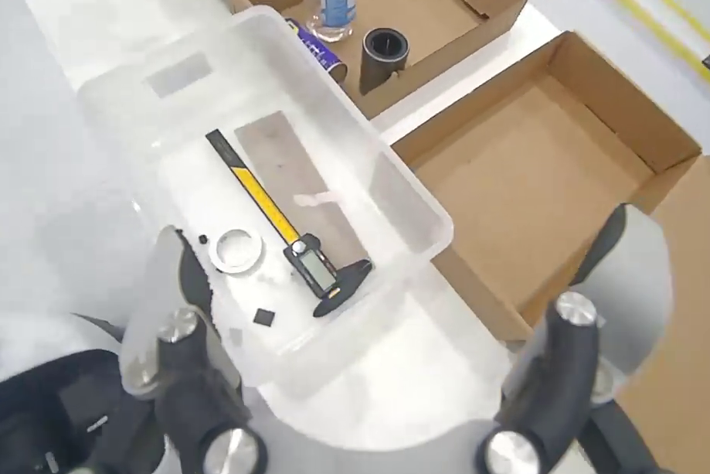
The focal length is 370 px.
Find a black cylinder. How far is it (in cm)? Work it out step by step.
Pixel: (385, 46)
Edges: (382, 83), (387, 27)
Span in the image = sqrt((387 - 382)^2 + (83 - 27)^2) = 56 px
True span: about 6.2 cm
Depth = focal length * true span / span in the image = 370 * 6.2 / 56 = 41.0 cm
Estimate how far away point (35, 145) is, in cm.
110.5
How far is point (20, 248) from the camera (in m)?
0.978
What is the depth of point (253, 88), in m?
0.437
